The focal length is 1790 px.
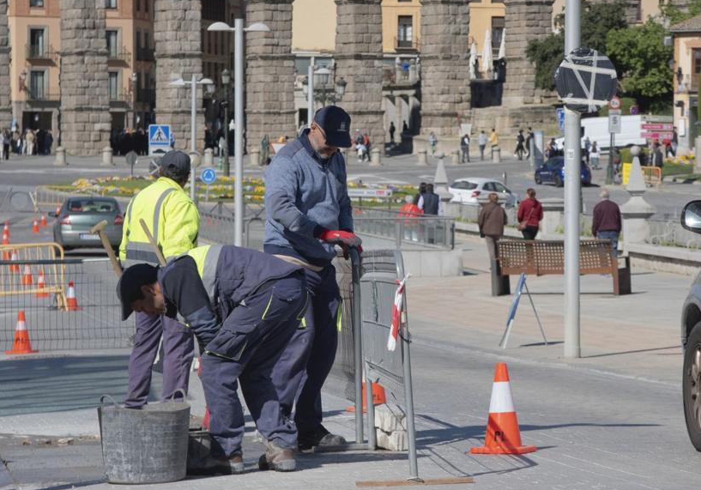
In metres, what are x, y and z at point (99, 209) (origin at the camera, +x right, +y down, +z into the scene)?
(-5.53, -0.78, 39.54)

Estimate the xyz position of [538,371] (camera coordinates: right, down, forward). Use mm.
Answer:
(1851, 1242, 17622)

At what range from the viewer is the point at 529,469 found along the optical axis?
33.2 feet

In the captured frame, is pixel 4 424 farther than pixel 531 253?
No

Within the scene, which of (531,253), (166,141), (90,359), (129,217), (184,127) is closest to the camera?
(129,217)

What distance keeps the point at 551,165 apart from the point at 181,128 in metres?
19.8

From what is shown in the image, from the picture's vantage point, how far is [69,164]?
242 feet

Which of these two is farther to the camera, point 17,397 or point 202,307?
point 17,397

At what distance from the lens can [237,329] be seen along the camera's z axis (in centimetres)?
970

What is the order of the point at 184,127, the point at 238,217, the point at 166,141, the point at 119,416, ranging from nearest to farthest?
the point at 119,416 < the point at 238,217 < the point at 166,141 < the point at 184,127

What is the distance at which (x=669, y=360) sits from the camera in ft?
60.1

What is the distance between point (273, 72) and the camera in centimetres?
7883

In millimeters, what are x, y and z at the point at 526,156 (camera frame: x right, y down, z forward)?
(7860, -3947, 79698)

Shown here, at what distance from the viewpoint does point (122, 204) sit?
5033 centimetres

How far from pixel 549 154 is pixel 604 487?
221 feet

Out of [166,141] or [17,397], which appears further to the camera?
[166,141]

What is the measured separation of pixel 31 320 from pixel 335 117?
8164 millimetres

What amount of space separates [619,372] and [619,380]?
695 mm

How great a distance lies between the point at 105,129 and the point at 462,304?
52460mm

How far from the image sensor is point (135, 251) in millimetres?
12144

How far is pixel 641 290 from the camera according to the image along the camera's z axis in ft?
90.4

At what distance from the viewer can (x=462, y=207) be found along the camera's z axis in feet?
153

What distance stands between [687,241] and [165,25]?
49.5m
